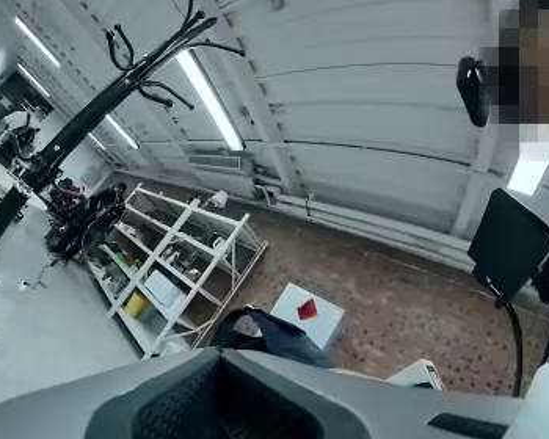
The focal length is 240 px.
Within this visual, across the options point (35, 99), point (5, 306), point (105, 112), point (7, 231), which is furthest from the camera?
point (35, 99)

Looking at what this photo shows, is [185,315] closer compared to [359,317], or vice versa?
[359,317]

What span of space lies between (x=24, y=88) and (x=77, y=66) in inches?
84.15

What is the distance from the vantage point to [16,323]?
941 mm

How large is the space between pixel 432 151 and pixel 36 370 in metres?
3.286

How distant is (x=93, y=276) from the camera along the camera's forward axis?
3.217m

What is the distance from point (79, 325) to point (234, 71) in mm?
2852

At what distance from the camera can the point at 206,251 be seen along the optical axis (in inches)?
102.20

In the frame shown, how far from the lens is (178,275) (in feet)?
8.092

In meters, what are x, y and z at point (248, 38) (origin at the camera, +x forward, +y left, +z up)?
(1.808, 0.152, 1.582)

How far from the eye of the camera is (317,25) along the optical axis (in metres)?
1.504

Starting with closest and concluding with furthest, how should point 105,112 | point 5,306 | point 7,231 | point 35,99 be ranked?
1. point 105,112
2. point 5,306
3. point 7,231
4. point 35,99

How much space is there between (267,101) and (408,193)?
1.719 metres

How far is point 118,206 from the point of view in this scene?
2.858 metres

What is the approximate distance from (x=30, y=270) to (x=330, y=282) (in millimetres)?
3350

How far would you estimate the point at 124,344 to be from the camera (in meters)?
2.033

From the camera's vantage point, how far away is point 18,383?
1.996 feet

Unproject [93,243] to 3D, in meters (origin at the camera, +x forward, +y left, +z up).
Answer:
(2.743, 2.571, -0.331)

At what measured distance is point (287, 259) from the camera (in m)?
2.931

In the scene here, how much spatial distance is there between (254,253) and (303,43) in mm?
2349

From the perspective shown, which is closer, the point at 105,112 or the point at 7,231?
the point at 105,112

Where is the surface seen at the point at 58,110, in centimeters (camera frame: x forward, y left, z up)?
(394.3, 497.4, 279.5)

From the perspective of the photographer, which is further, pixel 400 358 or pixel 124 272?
pixel 124 272
